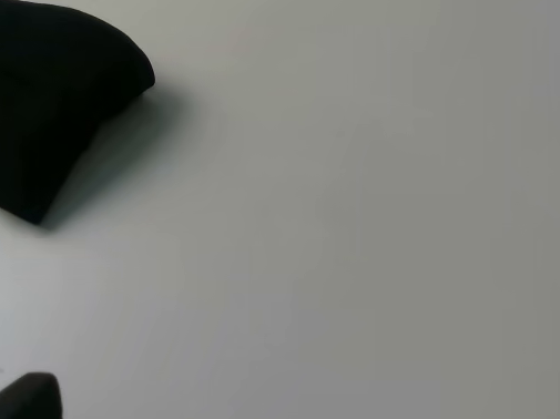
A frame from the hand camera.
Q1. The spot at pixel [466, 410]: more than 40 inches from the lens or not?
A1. No.

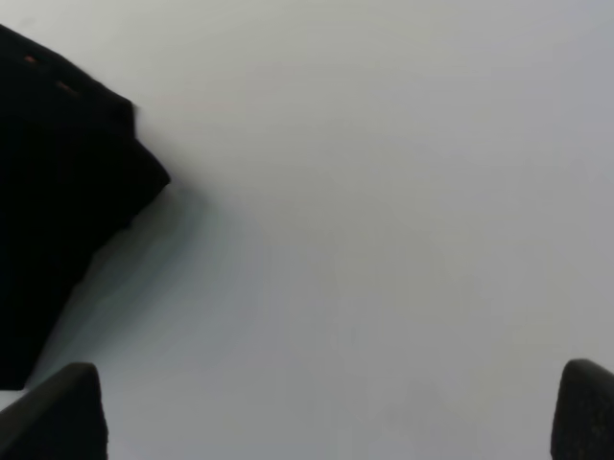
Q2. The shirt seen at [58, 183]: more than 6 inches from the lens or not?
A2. Yes.

